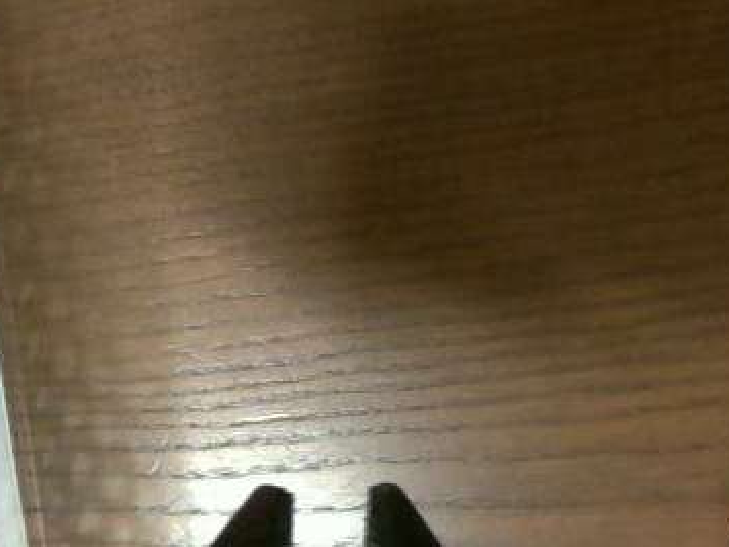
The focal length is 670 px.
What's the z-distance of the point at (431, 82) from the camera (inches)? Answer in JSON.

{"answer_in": 5.9}

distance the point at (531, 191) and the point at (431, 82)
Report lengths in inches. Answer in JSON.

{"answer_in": 1.3}

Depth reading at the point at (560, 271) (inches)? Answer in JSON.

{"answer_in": 6.1}

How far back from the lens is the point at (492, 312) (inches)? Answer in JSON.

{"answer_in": 6.1}

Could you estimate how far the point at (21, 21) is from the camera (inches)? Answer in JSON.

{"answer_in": 5.9}

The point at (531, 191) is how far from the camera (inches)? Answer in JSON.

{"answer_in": 6.0}

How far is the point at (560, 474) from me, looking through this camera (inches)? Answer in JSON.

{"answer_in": 6.2}

